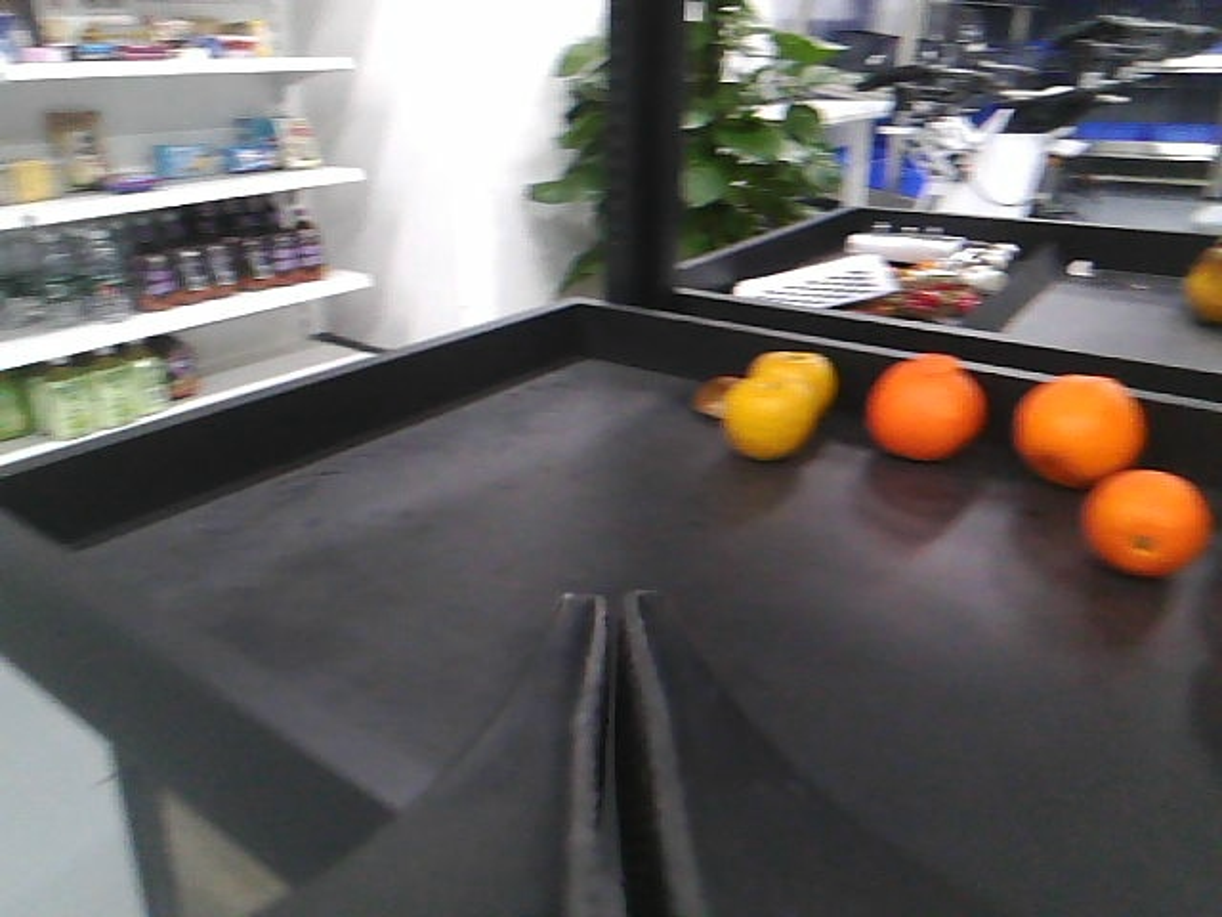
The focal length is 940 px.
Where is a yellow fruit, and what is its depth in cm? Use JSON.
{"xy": [770, 419], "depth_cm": 86.1}
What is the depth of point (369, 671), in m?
0.586
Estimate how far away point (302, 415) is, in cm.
88.6
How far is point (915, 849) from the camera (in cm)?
45.5
